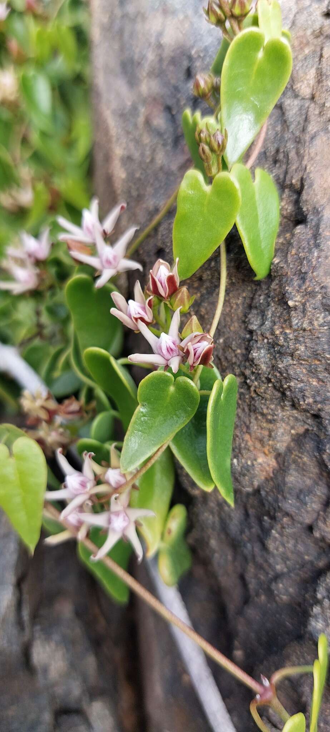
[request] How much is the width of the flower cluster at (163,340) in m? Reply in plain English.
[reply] I'd estimate 0.025 meters.
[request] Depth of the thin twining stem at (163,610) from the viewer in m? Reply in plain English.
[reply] Around 0.152 meters.
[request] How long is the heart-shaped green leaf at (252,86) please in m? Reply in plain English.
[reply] Roughly 0.036 meters at its longest.
